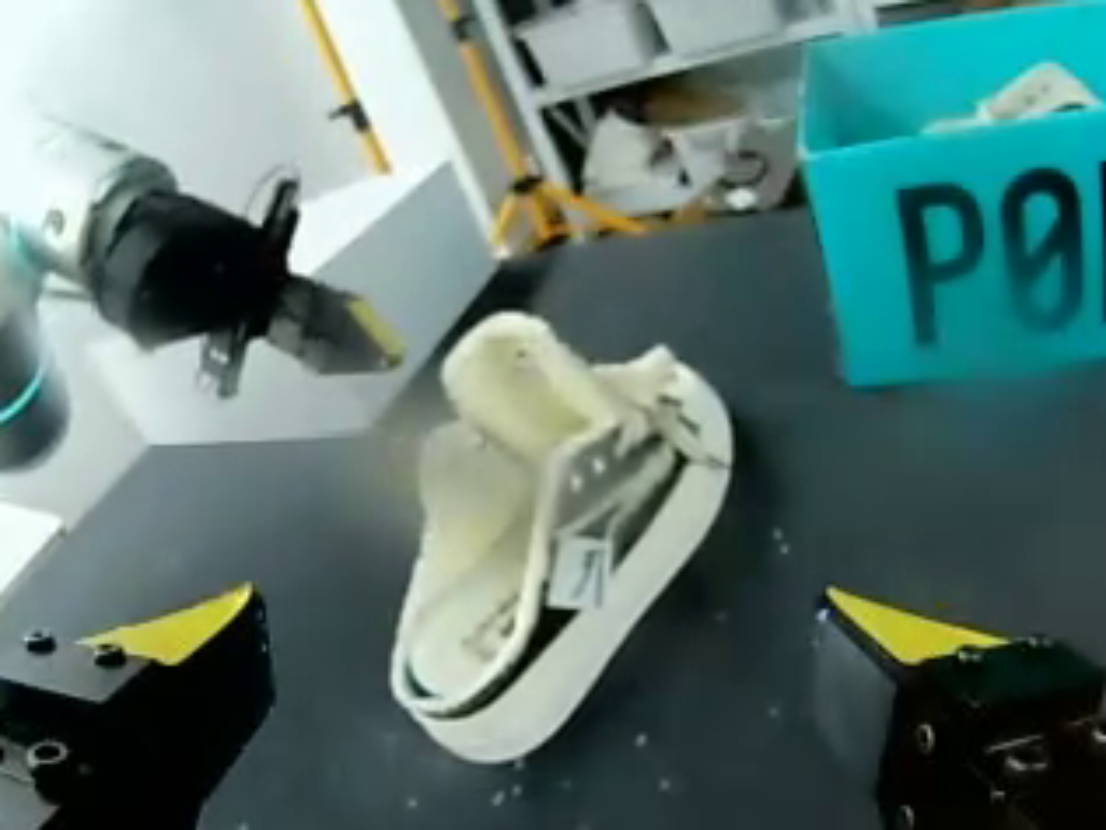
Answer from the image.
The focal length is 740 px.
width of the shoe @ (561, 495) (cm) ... 13
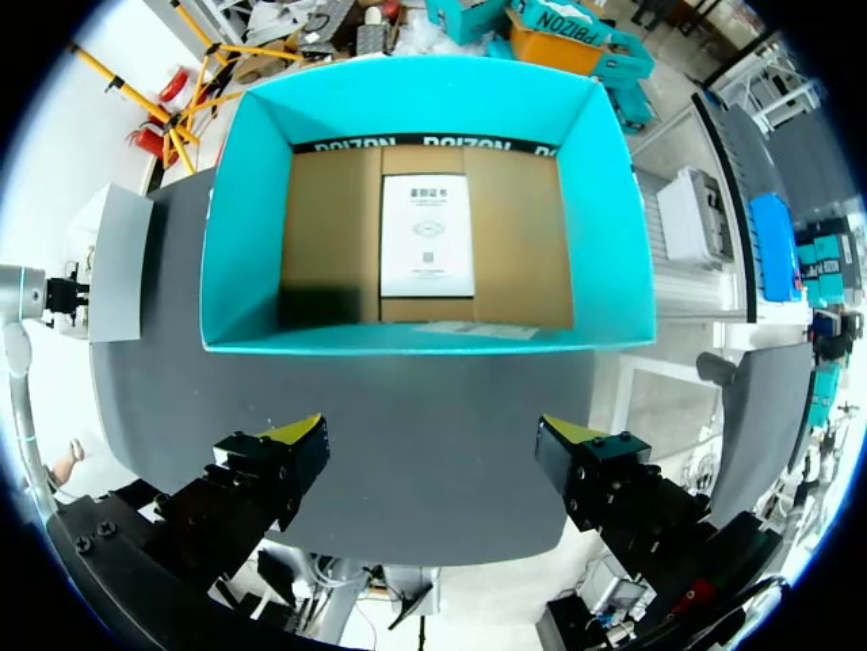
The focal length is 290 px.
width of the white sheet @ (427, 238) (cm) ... 11
